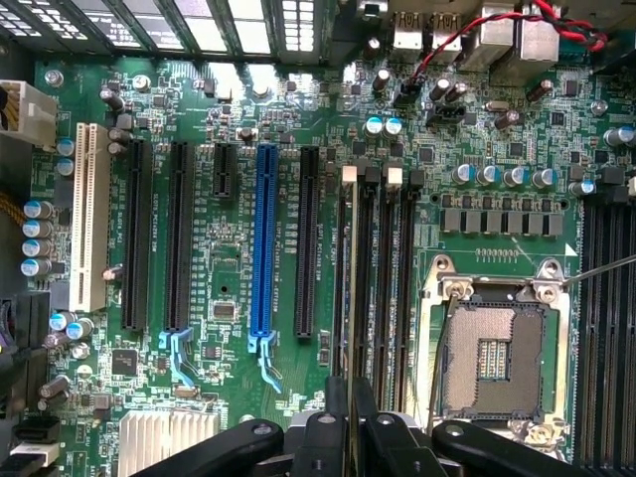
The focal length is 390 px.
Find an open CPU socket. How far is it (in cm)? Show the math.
Position in the image: (493, 348)
Edges: (417, 353), (567, 358)
Apparent span = √((567 − 417)² + (358 − 353)²) = 150 px
Actual span ≈ 7.7 cm
Distance from the camera = focal length × actual span / apparent span = 390 × 7.7 / 150 = 20.0 cm
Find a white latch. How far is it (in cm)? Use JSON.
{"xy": [350, 176], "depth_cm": 17.5}
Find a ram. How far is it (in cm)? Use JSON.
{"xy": [350, 289], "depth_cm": 19.1}
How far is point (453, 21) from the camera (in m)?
0.178
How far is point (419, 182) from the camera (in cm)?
17.6
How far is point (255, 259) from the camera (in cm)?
18.6
